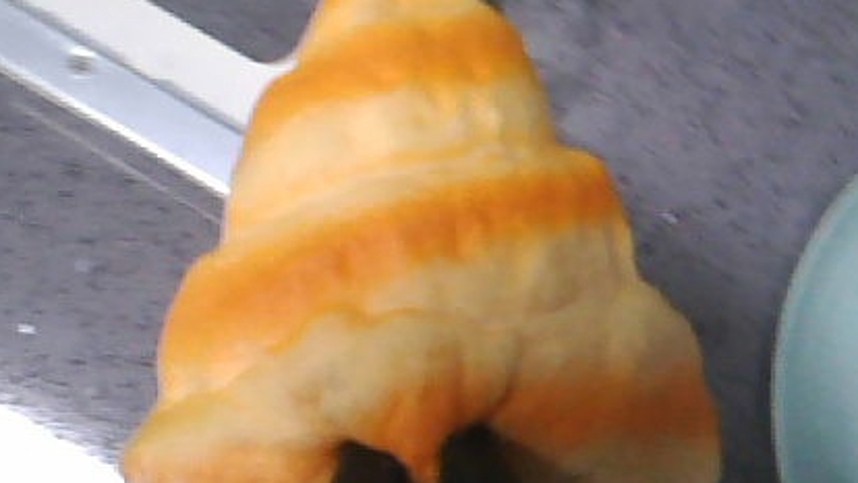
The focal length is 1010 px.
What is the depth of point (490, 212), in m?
0.124
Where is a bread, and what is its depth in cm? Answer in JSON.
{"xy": [419, 276], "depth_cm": 11.9}
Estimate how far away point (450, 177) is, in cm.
12.5
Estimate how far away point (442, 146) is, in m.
0.129
